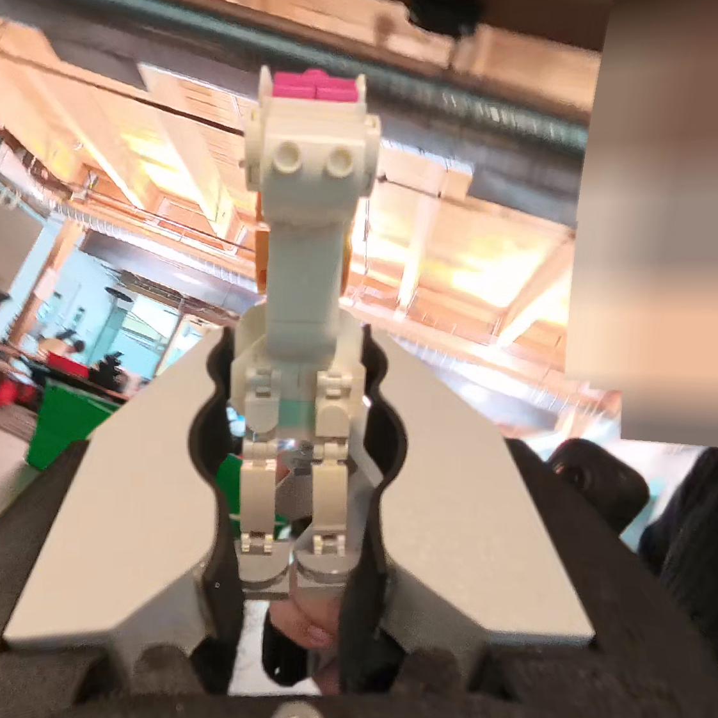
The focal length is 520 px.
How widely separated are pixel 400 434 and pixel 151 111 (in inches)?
200.52

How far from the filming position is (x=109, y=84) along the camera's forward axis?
4.44 meters

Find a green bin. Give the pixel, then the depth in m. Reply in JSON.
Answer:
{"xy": [66, 422], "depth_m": 0.581}

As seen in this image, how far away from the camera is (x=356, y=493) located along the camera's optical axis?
182 mm

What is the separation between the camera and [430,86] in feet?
8.18

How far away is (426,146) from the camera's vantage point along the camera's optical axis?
2.69 meters

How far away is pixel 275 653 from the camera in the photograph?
229 mm

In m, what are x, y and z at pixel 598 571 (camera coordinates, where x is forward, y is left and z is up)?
(0.073, -0.032, -0.030)

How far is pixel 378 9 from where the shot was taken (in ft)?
10.35

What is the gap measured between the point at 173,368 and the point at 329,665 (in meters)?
0.19

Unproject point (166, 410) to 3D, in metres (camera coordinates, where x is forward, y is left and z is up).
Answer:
(0.096, 0.038, -0.011)

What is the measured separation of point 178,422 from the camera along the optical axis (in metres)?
0.09

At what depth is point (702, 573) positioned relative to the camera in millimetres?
255
